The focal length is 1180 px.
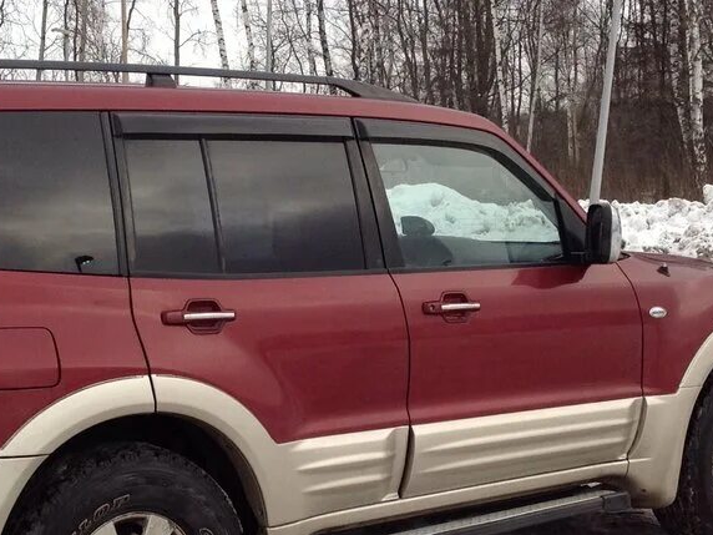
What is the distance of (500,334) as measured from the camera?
4.36m

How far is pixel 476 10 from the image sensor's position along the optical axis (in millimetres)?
34183

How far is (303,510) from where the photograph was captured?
3842 millimetres

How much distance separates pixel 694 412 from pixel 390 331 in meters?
1.71

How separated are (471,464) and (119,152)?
5.54ft

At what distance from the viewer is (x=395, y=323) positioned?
4067 millimetres

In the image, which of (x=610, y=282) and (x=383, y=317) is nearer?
(x=383, y=317)

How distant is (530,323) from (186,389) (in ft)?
4.94

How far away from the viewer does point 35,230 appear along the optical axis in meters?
3.43

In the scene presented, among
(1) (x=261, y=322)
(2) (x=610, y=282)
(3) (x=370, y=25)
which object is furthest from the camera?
(3) (x=370, y=25)

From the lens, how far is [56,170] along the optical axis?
3532mm

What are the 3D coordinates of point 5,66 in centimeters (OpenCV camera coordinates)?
(-114, -65, 382)

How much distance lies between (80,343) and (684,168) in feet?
89.0

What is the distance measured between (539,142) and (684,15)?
2239cm

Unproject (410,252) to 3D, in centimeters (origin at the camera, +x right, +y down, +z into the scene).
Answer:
(19, -5, 429)

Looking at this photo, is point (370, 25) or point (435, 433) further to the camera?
point (370, 25)

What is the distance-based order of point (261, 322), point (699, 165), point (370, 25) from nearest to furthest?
1. point (261, 322)
2. point (699, 165)
3. point (370, 25)

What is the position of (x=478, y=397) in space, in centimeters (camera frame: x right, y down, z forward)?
(44, 47, 430)

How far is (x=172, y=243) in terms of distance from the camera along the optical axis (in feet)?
12.1

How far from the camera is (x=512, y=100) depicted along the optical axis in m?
48.0

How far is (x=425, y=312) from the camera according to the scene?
415 cm

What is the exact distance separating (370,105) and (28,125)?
1.37m
